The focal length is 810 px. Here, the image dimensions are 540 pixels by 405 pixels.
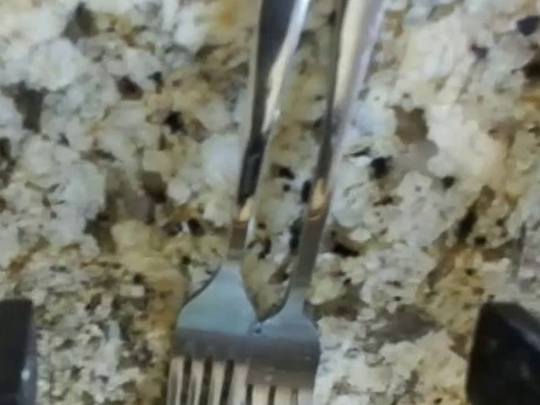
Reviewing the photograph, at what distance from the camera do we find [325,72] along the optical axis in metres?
0.22

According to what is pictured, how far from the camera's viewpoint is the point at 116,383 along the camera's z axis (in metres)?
0.25

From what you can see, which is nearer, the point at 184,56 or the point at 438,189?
the point at 184,56

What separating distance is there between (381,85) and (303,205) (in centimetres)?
3.9

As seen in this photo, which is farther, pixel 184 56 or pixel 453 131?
pixel 453 131

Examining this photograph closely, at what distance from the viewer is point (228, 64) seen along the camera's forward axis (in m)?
0.22

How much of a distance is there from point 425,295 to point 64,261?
0.11 metres

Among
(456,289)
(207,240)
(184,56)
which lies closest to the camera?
(184,56)

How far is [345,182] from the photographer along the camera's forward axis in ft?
0.78

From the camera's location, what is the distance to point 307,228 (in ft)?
0.79

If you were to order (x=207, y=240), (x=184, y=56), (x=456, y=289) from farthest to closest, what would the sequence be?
(x=456, y=289) > (x=207, y=240) > (x=184, y=56)

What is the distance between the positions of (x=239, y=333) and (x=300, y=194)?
0.151ft

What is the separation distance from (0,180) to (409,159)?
0.375 ft

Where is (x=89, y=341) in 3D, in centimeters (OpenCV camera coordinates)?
(-5.5, 4.3, 23.9)

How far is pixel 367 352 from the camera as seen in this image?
0.26 m

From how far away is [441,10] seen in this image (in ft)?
0.74

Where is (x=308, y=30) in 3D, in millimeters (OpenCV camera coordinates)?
(9, -44, 219)

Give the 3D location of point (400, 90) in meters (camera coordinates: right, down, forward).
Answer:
(0.033, -0.030, 0.230)

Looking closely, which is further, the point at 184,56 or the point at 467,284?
the point at 467,284

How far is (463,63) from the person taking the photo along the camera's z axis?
231 mm

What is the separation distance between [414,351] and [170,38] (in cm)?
12.5

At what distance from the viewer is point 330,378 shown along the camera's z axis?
261mm

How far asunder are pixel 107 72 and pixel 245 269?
71mm
